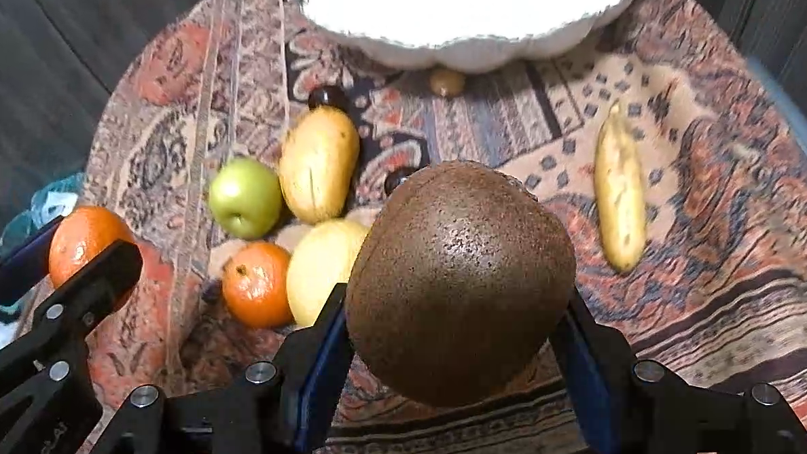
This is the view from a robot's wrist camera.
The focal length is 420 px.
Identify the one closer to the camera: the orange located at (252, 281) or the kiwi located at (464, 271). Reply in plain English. Comparing the orange located at (252, 281) with the kiwi located at (464, 271), the nearer to the camera is the kiwi.
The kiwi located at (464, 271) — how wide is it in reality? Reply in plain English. Edge to edge, the kiwi located at (464, 271) spans 4.6 cm.
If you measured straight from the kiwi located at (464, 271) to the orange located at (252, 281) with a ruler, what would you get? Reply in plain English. The estimated distance from the orange located at (252, 281) to the kiwi located at (464, 271) is 16.1 cm.
